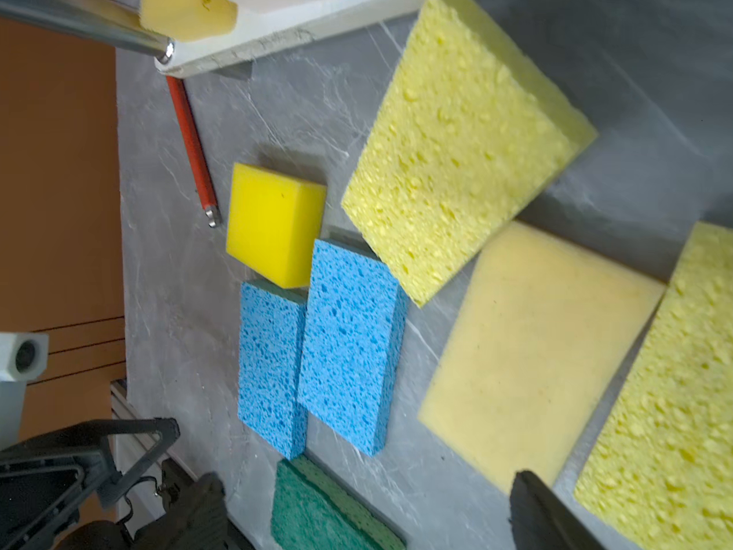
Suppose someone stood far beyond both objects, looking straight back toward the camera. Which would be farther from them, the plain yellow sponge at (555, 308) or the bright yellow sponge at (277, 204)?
the plain yellow sponge

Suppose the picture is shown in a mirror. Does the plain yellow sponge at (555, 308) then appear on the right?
no

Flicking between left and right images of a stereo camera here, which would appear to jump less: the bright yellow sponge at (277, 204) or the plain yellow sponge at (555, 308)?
the bright yellow sponge

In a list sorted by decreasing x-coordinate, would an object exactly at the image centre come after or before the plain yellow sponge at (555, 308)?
after

